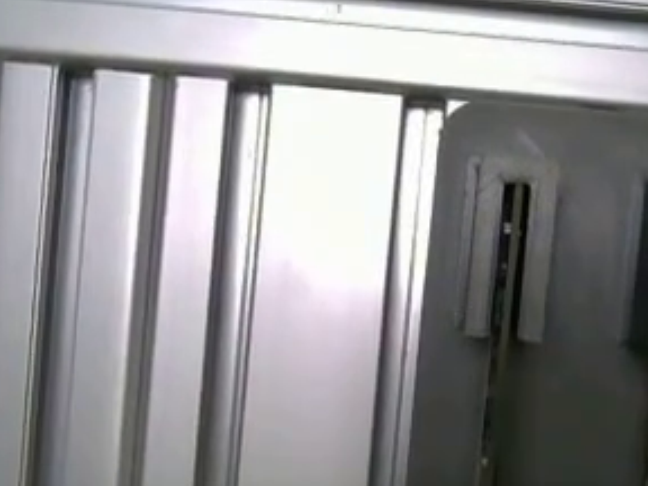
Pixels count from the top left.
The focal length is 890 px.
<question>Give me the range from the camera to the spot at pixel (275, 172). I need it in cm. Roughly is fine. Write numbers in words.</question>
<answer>Twenty centimetres</answer>
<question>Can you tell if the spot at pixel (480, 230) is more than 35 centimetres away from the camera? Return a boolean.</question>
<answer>False</answer>
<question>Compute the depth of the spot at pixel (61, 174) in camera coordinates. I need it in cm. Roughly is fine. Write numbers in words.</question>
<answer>Twenty-one centimetres</answer>
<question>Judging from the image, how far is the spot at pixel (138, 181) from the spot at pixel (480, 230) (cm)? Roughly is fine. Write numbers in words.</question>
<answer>Eight centimetres</answer>
